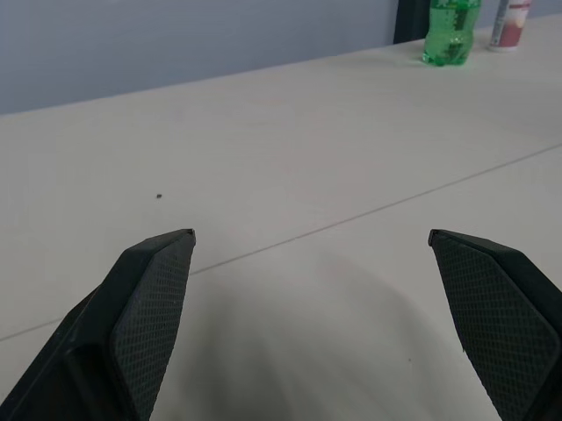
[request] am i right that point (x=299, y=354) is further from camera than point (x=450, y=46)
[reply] nope
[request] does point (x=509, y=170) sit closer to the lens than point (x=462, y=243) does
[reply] nope
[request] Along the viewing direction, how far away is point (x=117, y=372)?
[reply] about 2.3 inches
